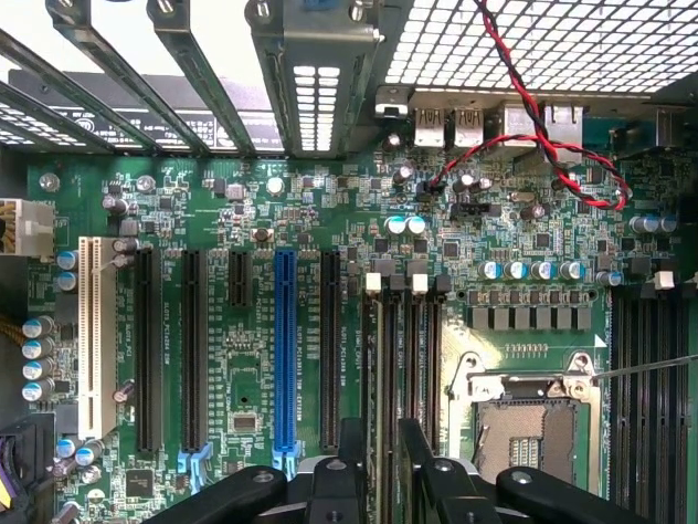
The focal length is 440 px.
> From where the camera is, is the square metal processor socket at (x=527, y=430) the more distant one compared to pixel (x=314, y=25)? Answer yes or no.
yes
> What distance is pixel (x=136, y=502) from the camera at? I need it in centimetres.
roughly 19.6 cm
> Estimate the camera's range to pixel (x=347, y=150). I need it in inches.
roughly 7.8 in
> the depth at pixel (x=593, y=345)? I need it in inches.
roughly 8.4 in
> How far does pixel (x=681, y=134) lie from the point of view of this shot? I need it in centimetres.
roughly 19.3 cm
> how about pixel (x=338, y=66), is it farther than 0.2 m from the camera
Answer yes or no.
no
